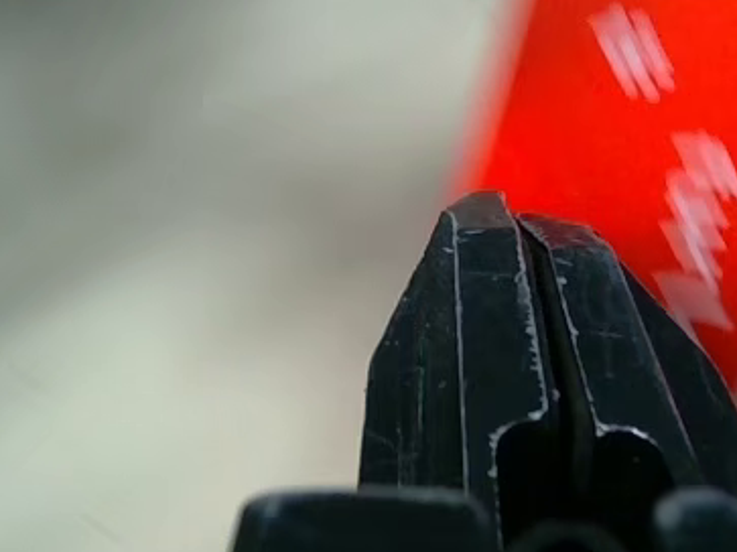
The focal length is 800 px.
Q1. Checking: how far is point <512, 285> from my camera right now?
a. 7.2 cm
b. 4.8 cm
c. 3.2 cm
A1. a

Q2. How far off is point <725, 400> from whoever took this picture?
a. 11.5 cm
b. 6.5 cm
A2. b

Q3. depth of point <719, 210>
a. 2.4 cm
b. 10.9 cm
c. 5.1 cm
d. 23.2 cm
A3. b

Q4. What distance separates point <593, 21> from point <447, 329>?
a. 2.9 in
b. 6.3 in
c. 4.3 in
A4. a

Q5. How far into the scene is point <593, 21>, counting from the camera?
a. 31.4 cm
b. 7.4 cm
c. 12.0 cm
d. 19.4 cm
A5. c

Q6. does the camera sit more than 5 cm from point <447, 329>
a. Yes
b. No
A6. a

